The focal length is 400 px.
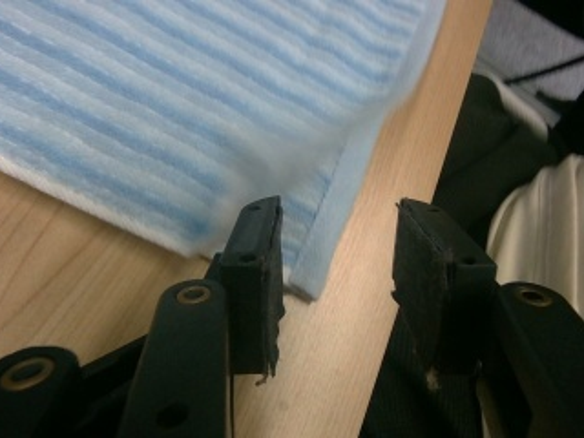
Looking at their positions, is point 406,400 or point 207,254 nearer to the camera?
point 207,254

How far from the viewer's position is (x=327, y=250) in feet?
0.55

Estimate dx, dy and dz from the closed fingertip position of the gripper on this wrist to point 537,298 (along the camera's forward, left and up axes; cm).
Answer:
(-4.5, -3.1, -0.7)

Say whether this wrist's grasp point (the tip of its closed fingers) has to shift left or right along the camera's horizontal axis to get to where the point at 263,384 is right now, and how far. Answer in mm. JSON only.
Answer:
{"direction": "left", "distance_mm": 23}

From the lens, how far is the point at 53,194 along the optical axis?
0.14 meters

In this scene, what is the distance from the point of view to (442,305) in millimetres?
74

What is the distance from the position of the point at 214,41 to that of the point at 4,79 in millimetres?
87

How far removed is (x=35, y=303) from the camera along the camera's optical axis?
0.433 feet

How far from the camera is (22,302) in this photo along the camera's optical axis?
13.1 cm

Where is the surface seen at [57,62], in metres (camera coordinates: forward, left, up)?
(0.162, 0.095, 0.063)

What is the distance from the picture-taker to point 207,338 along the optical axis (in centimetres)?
6.1

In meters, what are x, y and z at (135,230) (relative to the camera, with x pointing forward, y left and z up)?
(0.148, 0.057, -0.004)

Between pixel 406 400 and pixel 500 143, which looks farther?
pixel 500 143

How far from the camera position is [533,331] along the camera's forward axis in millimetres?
59

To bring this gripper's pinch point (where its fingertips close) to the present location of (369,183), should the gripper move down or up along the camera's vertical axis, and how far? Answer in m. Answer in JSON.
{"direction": "up", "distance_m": 0.024}

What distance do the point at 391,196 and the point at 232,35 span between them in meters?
0.11

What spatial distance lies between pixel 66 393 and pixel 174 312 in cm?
1.8

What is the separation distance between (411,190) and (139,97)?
0.13m

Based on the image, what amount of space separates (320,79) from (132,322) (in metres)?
0.14

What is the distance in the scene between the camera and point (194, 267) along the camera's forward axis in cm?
15.0

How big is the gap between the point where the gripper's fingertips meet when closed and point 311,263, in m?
0.05

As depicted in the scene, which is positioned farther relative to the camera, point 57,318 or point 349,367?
point 349,367

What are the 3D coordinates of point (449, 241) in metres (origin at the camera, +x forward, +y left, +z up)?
(0.079, -0.032, -0.005)

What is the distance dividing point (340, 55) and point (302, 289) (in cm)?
12.7

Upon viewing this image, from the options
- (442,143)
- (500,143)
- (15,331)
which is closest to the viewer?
(15,331)

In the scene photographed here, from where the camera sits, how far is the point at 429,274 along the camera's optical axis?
8.0 centimetres

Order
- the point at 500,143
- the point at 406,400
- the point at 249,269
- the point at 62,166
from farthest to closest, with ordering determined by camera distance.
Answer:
the point at 500,143
the point at 406,400
the point at 62,166
the point at 249,269
